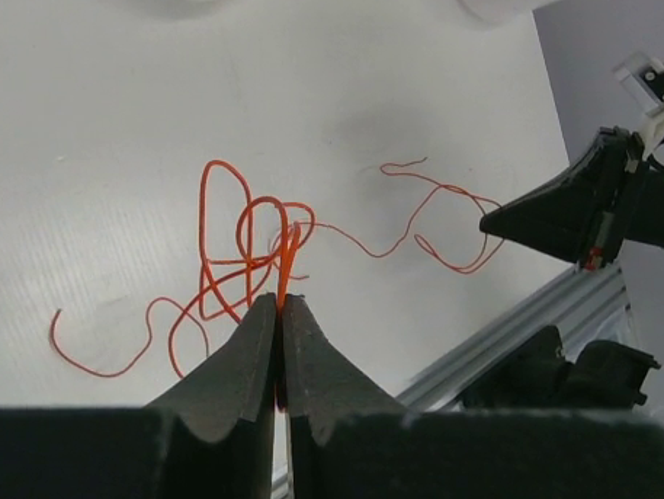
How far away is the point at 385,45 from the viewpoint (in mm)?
620

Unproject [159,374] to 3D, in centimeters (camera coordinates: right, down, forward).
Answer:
(-14.0, 10.0, 44.1)

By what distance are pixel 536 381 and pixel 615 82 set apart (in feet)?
1.47

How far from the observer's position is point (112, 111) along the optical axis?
427 millimetres

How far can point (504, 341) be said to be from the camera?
0.72 metres

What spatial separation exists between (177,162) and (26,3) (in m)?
0.16

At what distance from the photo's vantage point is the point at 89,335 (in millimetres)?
408

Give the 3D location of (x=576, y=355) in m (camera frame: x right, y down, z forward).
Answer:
(0.339, 0.149, 0.828)

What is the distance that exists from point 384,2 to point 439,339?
37.6cm

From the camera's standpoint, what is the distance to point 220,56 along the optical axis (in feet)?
1.60

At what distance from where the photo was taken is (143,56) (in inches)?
17.50

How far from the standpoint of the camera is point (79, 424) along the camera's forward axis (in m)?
0.03

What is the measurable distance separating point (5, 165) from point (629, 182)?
1.464ft

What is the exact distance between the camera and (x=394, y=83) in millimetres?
624

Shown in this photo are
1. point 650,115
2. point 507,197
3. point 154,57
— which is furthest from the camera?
point 507,197

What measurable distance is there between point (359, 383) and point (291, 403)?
13 mm

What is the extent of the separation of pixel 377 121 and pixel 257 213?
0.18m

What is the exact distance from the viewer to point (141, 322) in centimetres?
43.4

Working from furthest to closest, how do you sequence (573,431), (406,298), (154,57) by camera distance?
(406,298) > (154,57) > (573,431)

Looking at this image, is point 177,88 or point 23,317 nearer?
point 23,317

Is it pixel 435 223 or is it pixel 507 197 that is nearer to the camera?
pixel 435 223

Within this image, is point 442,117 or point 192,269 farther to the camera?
point 442,117

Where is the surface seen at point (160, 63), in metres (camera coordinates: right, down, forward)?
(-0.143, -0.153, 0.454)
